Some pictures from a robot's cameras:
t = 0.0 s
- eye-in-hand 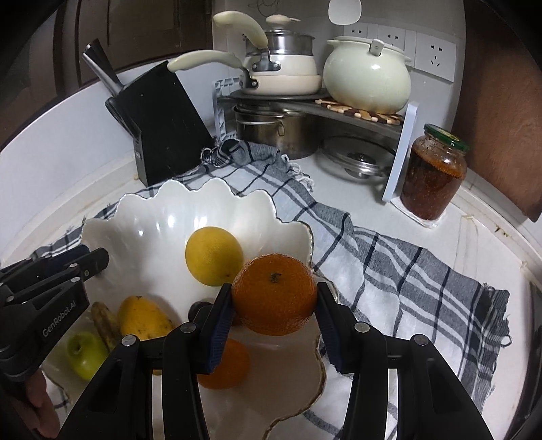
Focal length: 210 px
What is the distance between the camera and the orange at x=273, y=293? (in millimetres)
Approx. 96 mm
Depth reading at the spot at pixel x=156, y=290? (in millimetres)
Approx. 201 mm
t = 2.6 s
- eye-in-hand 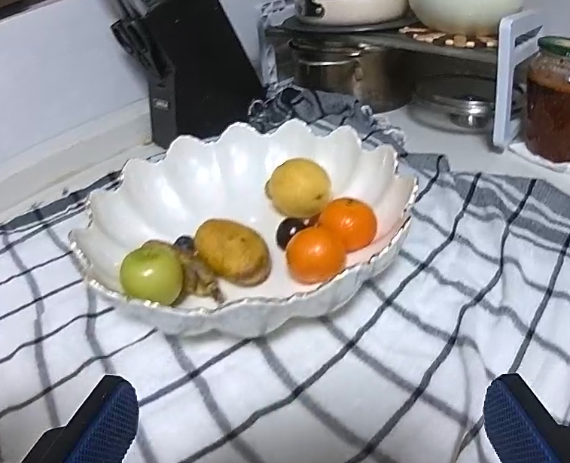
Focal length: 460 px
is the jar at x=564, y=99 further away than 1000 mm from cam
Nope
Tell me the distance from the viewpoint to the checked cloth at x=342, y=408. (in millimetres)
Approx. 277 mm
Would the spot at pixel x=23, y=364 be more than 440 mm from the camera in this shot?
Nope
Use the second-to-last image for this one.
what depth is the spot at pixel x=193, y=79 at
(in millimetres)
Approx. 339 mm
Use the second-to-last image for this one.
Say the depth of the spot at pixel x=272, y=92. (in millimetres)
Approx. 324 mm
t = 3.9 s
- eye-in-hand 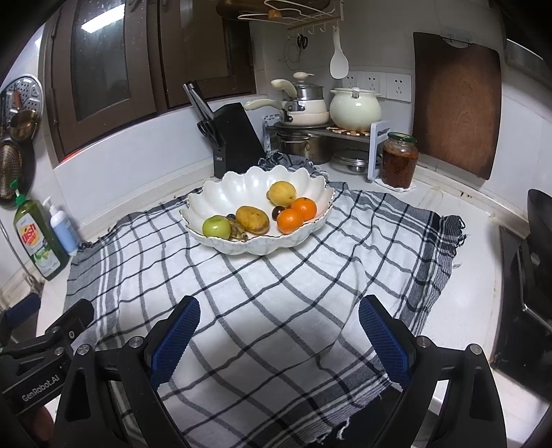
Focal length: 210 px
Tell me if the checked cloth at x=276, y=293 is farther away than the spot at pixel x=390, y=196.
Nope
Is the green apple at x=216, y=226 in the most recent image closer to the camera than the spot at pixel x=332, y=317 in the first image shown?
Nope
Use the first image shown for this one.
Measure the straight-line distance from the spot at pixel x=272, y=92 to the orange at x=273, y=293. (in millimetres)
Approx. 367 mm
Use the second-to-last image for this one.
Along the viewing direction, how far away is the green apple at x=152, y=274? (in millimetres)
Approx. 329 mm
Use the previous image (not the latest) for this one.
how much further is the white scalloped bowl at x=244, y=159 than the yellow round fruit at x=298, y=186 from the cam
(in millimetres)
Approx. 80 mm
